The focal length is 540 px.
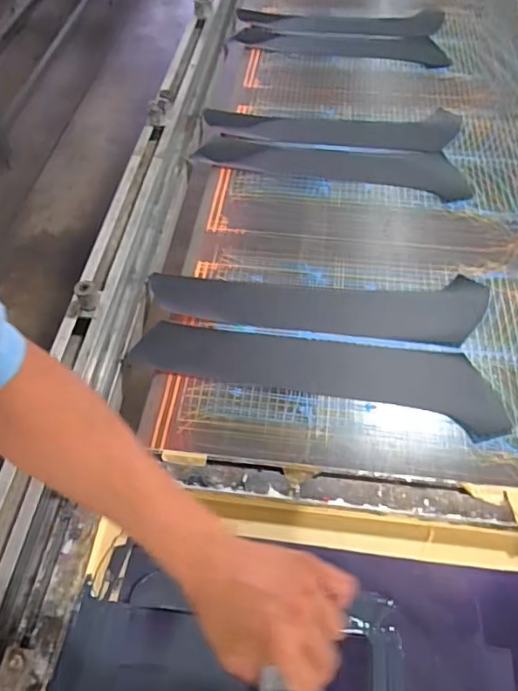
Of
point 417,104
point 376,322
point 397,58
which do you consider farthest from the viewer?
point 397,58

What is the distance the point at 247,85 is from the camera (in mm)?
1033

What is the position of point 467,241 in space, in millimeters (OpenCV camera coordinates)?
(301, -150, 778)

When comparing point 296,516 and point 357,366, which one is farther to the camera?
point 357,366

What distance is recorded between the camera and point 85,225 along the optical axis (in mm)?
2046

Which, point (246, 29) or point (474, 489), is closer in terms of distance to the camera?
point (474, 489)

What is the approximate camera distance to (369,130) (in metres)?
0.943

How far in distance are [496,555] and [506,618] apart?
5.4 centimetres

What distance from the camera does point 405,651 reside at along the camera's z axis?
0.480 m

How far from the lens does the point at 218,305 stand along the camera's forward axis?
70.6 centimetres

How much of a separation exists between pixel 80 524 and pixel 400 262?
0.532 metres

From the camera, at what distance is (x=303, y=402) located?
626mm

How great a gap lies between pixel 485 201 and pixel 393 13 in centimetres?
70.1

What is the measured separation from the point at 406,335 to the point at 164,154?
509 millimetres

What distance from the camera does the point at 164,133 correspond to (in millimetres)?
910

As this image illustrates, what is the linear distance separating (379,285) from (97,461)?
18.92 inches

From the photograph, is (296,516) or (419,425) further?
(419,425)

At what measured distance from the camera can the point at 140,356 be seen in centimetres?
65.6

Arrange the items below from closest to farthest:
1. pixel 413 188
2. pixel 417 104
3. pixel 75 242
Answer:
1. pixel 413 188
2. pixel 417 104
3. pixel 75 242

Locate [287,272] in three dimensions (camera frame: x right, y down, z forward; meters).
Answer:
(0.039, -0.101, 0.746)

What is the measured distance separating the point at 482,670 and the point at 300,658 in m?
0.215

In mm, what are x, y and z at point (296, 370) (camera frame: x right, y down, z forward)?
(46, 30, 652)

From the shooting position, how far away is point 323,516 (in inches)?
21.41
